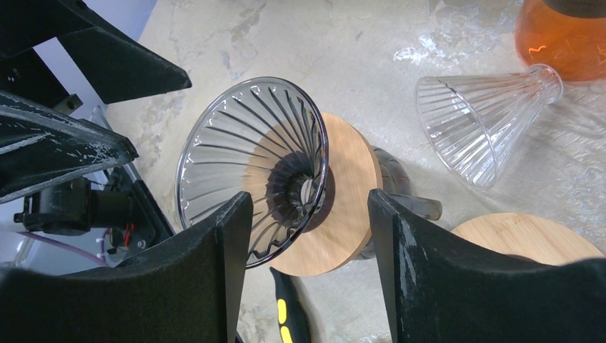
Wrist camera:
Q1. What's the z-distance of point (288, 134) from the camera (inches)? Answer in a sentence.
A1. From the viewpoint of this photo, point (288, 134) is 8.1 inches away.

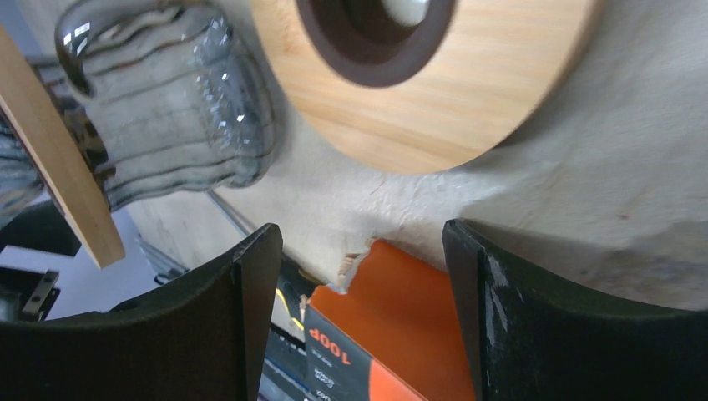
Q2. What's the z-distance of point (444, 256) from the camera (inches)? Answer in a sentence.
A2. From the viewpoint of this photo, point (444, 256) is 6.4 inches away.

